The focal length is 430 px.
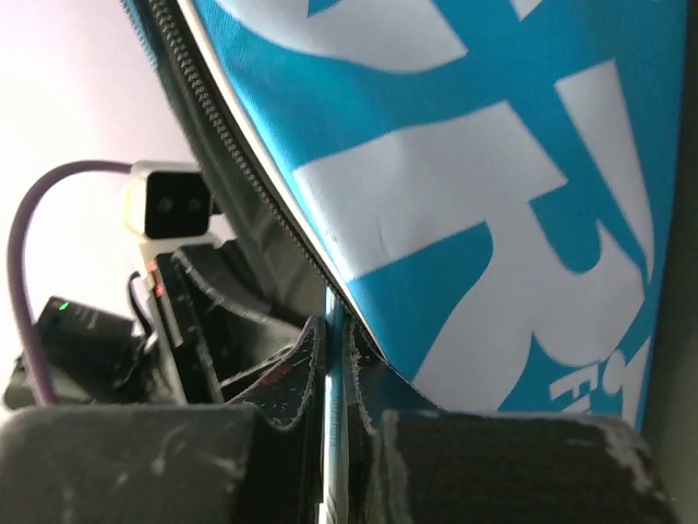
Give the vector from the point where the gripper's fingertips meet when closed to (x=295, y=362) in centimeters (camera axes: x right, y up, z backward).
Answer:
(-0.9, -0.3, 4.9)

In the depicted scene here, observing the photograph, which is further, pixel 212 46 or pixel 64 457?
pixel 212 46

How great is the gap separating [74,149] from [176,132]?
0.343ft

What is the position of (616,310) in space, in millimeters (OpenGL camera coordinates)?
(96, -16, -152)

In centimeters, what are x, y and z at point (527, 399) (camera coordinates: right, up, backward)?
(6.0, -4.5, -14.3)

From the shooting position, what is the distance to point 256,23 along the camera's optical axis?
0.319ft

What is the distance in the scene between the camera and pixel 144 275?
242 mm

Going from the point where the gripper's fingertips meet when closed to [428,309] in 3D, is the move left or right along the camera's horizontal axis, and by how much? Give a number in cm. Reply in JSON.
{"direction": "right", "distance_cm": 2.6}

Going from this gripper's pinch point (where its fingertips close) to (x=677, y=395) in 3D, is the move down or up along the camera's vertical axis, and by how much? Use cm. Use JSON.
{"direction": "down", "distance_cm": 3.5}

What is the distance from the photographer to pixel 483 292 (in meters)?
0.128

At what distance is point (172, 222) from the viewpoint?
0.252 meters

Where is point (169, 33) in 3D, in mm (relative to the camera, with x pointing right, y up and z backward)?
(-45, 59, -107)

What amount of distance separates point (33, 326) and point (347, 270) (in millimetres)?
228

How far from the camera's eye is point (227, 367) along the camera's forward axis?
21.8 centimetres

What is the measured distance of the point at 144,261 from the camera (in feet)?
0.784

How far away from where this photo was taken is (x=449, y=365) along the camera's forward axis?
12.7 cm

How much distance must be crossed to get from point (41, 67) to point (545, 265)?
1.578ft

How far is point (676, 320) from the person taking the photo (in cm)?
17.5

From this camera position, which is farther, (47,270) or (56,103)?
(47,270)

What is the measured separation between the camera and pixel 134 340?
0.274 meters

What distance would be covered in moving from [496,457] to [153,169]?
9.79 inches

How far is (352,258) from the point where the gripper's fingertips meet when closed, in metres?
0.045

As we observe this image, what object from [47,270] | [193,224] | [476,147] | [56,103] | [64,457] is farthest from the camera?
[47,270]

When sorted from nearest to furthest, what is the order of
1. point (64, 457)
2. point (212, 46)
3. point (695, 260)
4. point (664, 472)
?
point (64, 457), point (212, 46), point (695, 260), point (664, 472)

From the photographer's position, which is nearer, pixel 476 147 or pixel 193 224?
pixel 476 147

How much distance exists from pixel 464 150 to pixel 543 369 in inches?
3.13
